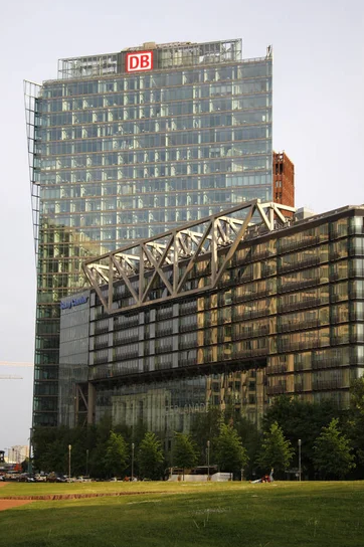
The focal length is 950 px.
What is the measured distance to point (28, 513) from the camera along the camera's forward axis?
61.6 m

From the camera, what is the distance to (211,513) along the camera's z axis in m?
48.2

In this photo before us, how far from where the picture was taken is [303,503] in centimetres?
5159

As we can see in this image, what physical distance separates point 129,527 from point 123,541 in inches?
158

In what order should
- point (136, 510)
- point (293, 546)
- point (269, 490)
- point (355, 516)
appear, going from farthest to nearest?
point (269, 490) > point (136, 510) > point (355, 516) > point (293, 546)

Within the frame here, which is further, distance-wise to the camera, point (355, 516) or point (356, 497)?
point (356, 497)

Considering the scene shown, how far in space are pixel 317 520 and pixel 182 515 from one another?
303 inches

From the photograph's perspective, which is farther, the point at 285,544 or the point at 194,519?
the point at 194,519

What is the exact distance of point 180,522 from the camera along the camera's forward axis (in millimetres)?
44927

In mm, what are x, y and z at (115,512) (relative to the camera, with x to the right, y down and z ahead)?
(-3795, 13553, 53768)

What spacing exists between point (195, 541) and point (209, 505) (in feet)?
46.1

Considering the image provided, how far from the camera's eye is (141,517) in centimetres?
4892

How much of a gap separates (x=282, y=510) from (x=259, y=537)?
855 cm

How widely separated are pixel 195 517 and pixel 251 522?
3.98m

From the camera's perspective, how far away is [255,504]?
173ft

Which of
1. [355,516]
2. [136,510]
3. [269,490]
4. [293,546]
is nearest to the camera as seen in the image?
[293,546]

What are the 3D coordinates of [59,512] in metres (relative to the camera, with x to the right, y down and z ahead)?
(-7.55, 14.77, 58.57)

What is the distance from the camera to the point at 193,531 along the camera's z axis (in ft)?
139

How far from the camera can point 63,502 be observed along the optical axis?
73687 millimetres

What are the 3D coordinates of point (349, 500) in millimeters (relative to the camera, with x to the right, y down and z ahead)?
(9260, 12546, 52484)

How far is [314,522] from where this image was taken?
4355cm

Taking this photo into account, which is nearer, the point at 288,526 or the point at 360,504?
the point at 288,526

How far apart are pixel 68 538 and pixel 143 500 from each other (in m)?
26.6
